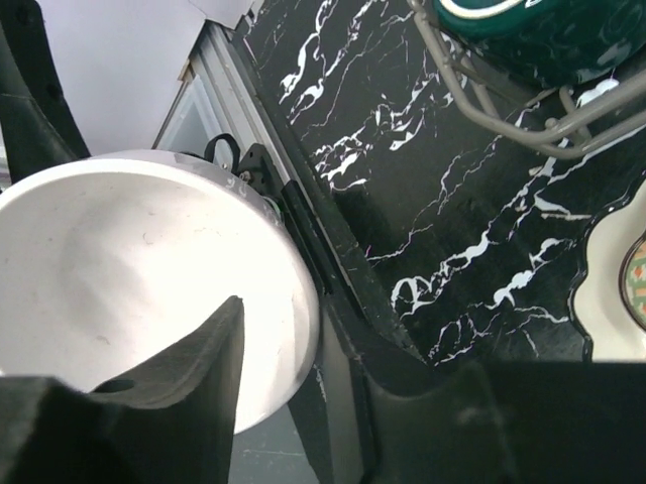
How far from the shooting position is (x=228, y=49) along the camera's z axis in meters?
0.548

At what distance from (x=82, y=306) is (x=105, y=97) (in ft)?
1.785

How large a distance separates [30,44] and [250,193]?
135mm

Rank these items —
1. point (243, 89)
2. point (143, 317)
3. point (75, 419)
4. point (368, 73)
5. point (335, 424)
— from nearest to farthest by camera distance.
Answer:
point (75, 419)
point (335, 424)
point (143, 317)
point (368, 73)
point (243, 89)

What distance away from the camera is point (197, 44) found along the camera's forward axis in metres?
0.610

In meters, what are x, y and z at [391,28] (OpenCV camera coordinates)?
(0.055, -0.173, 0.360)

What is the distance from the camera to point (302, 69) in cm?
43.7

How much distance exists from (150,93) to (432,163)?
1.559 ft

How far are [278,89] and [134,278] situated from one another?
1.156ft

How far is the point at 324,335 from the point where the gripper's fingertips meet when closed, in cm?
2.7

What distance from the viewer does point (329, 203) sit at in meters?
0.398

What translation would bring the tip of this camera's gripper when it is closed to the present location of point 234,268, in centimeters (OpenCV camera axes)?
(-1.2, -0.9, 0.8)

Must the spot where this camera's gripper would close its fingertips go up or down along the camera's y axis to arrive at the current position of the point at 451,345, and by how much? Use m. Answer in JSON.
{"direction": "down", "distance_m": 0.051}

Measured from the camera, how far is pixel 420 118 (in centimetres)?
33.5

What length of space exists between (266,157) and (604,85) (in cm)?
30.3

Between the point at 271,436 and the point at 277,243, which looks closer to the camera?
the point at 277,243

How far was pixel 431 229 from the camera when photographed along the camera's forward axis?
322 millimetres

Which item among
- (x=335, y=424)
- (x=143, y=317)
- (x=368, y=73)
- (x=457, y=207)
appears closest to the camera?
(x=335, y=424)

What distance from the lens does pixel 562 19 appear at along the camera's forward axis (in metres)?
0.199

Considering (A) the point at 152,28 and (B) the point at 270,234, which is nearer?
(B) the point at 270,234

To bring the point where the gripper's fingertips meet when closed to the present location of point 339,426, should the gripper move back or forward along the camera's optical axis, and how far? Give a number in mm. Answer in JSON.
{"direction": "back", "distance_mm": 47}

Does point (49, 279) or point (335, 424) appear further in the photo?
point (49, 279)

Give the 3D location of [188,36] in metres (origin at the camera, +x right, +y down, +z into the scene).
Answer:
(-0.183, -0.279, 0.580)

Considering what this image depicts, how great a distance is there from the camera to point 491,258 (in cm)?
28.9

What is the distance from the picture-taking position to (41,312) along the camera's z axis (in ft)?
0.470

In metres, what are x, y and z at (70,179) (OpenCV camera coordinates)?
(-0.068, -0.017, 0.113)

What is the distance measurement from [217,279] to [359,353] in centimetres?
8.4
